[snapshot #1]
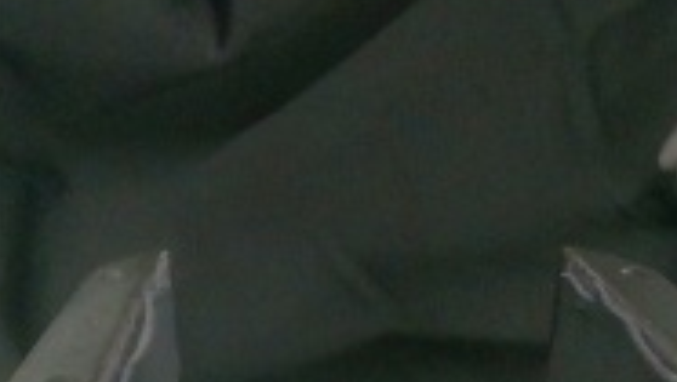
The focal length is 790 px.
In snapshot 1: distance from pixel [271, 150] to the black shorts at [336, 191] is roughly 1.6 centimeters
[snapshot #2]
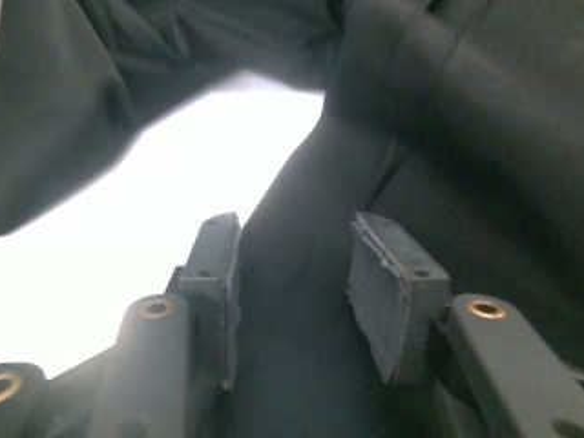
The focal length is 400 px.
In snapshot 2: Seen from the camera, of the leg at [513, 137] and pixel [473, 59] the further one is pixel [473, 59].
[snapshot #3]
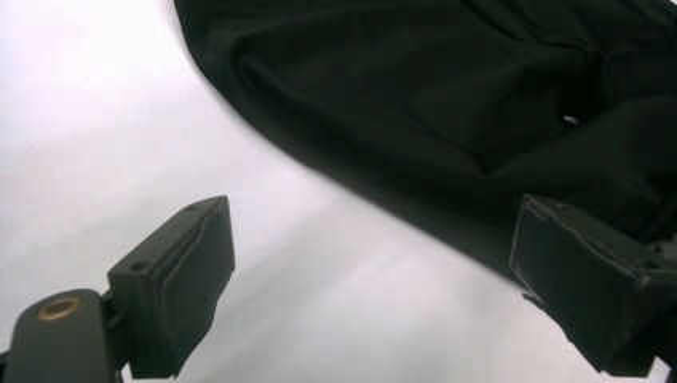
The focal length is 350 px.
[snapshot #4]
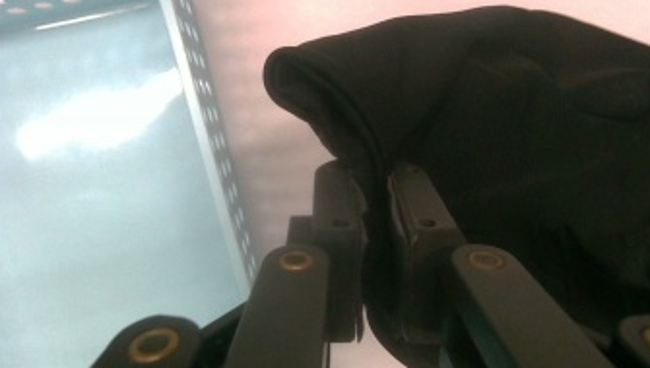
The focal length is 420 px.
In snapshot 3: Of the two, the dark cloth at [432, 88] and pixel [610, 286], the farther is the dark cloth at [432, 88].
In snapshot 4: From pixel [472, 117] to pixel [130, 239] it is 21.6 centimeters.
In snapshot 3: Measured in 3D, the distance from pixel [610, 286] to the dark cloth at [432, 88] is 15.0 centimeters.
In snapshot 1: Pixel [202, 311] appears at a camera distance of 13.9 centimeters.
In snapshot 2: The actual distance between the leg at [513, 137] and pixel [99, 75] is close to 15.8 centimeters.
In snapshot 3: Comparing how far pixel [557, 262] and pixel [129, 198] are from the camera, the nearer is pixel [557, 262].
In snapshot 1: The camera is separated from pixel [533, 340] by 15.8 centimeters.
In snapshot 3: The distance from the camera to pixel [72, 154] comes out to 13.9 centimeters.
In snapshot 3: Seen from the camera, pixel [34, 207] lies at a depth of 12.7 centimeters.
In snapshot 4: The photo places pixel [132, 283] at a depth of 27.3 centimeters.
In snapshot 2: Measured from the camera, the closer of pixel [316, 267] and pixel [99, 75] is pixel [316, 267].
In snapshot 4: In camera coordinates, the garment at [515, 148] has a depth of 17.7 centimeters.
